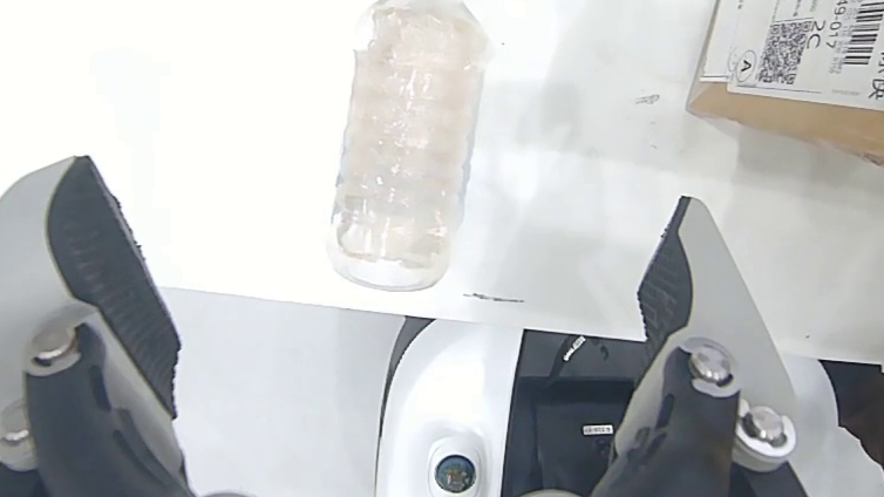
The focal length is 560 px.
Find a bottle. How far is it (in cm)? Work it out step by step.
Pixel: (422, 52)
Endpoints: (350, 96), (475, 117)
Size in pixels = √((475 − 350)² + (117 − 96)²) = 127 px
Real size ≈ 6.3 cm
Distance from the camera = focal length × real size / size in pixels = 560 × 6.3 / 127 = 27.8 cm
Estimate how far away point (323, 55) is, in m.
0.318
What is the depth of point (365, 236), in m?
0.293
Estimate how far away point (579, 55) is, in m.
0.311
